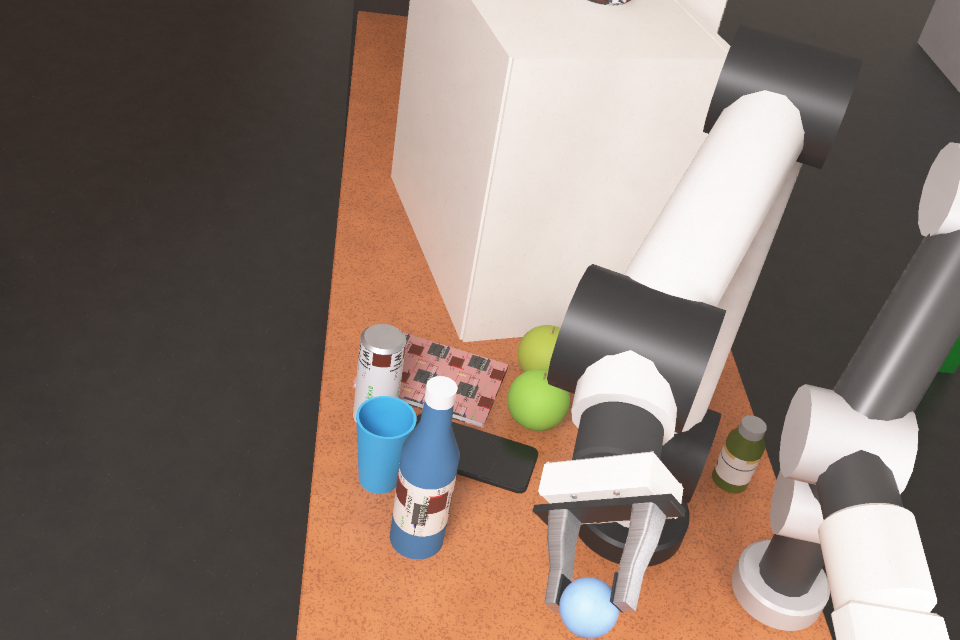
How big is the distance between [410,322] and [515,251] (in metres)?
0.193

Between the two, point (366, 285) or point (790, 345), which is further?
point (790, 345)

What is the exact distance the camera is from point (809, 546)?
1073 mm

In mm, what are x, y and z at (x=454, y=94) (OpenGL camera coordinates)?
(-33, 294, -1362)

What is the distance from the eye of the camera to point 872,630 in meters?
0.730

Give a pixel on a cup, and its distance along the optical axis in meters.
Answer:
(379, 449), 1.139 meters

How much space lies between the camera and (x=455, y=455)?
1.058m

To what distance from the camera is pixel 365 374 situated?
1.213 meters

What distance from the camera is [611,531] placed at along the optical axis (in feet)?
3.803

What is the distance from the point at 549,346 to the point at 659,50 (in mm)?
387

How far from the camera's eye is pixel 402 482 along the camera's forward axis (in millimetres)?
1076

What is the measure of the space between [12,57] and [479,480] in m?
2.578

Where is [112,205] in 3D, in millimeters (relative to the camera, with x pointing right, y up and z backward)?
(-934, 291, -2655)

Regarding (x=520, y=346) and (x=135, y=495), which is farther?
(x=135, y=495)

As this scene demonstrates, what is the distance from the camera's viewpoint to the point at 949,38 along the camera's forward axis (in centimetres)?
407.8

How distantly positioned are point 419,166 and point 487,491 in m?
0.547

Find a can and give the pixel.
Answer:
(379, 363)

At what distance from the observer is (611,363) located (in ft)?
2.537

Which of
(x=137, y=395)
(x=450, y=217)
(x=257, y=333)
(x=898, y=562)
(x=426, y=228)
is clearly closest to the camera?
(x=898, y=562)
